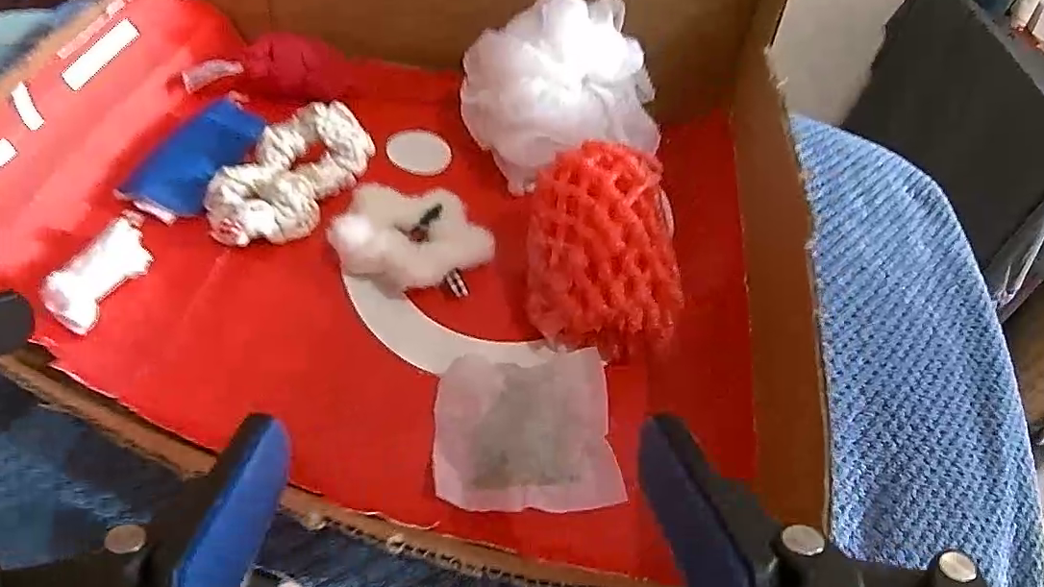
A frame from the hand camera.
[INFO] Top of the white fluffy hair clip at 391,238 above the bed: 0.023 m
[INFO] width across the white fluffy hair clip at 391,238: 0.065 m
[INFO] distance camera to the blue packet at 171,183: 0.244 m
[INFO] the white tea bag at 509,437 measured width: 0.056 m
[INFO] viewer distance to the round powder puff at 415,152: 0.286 m
